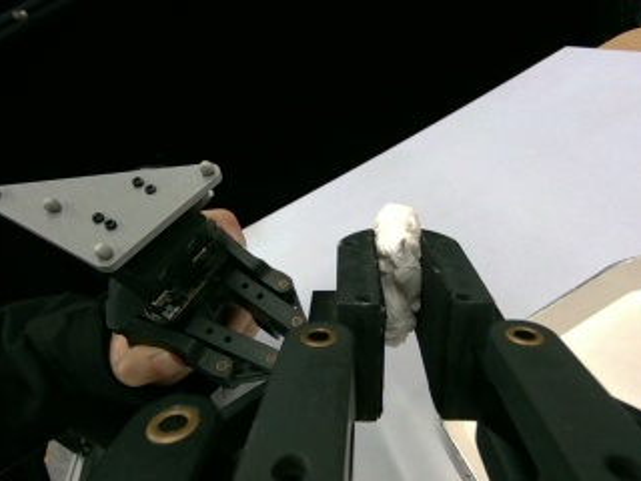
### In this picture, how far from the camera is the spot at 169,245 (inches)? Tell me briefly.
The range from the camera to the spot at 169,245 is 7.4 in.

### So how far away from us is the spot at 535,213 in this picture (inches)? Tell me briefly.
The spot at 535,213 has a depth from the camera of 12.2 in.

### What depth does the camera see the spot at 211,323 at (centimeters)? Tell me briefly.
From where the picture was taken, the spot at 211,323 is about 21.0 cm away.

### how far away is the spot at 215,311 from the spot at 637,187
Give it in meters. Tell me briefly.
A string stretched from the spot at 637,187 to the spot at 215,311 would measure 0.285 m.

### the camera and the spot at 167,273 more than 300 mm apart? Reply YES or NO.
NO

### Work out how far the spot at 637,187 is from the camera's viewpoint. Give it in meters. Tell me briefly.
Measured from the camera, the spot at 637,187 is 0.280 m away.

